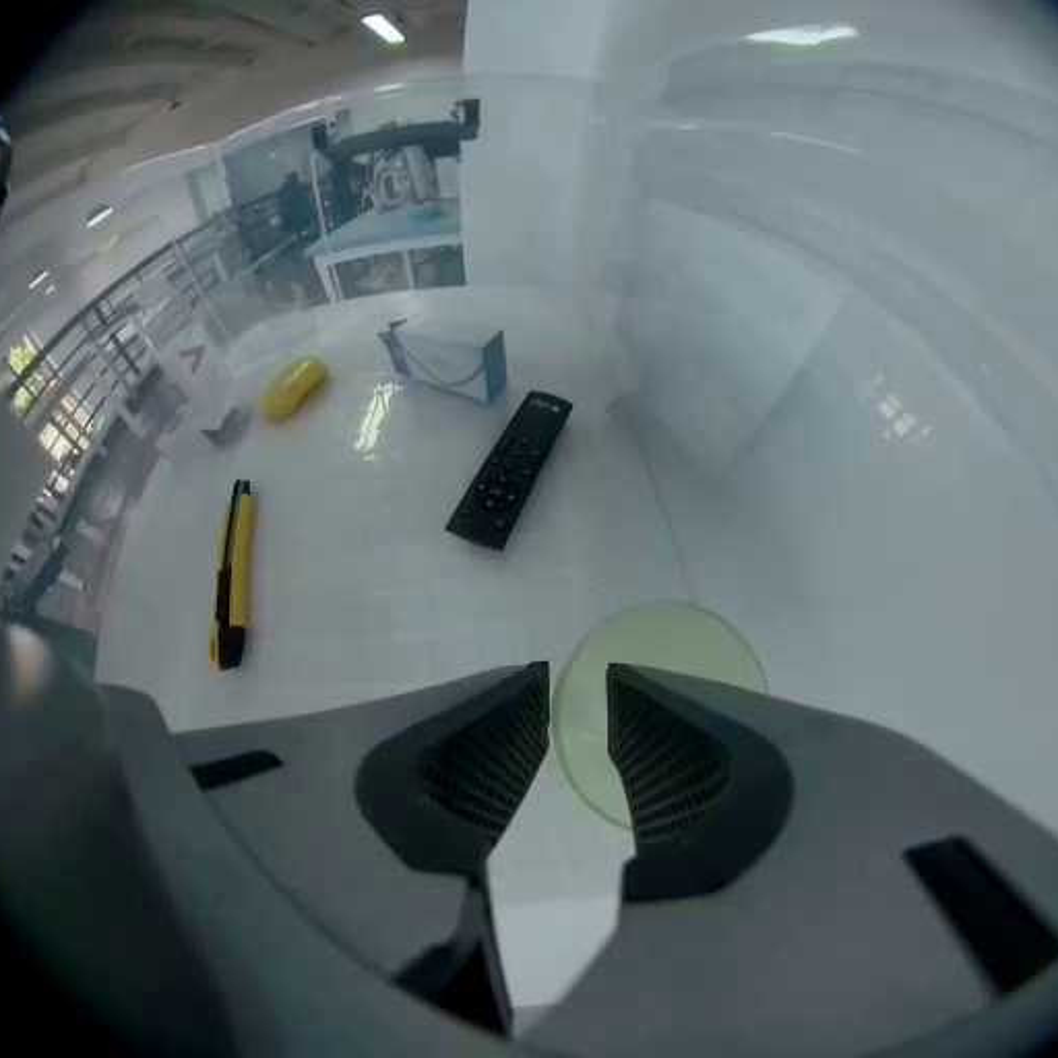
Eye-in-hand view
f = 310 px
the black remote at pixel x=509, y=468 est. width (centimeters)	4.2
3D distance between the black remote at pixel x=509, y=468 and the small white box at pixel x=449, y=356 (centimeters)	12.3
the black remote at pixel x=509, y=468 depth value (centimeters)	22.9
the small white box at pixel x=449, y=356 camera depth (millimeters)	245
